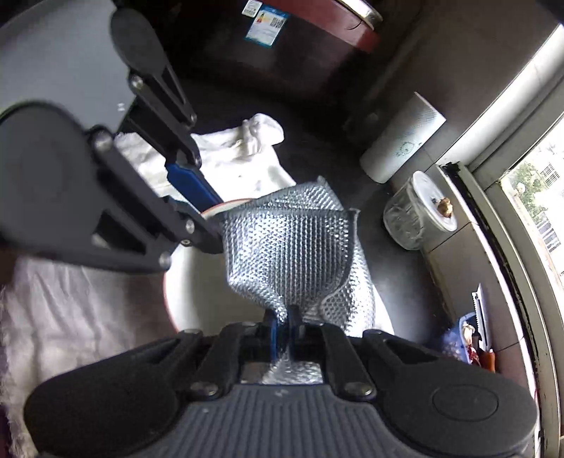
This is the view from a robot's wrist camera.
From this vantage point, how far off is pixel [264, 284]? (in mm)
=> Approx. 132 mm.
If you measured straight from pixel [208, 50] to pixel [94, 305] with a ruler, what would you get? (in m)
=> Approx. 0.371 m.
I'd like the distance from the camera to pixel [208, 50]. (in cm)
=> Approx. 30.1 cm.
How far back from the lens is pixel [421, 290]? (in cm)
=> Approx. 32.7 cm.
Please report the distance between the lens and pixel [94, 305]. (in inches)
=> Approx. 5.7 in.
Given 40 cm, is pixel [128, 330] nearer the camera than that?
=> Yes.
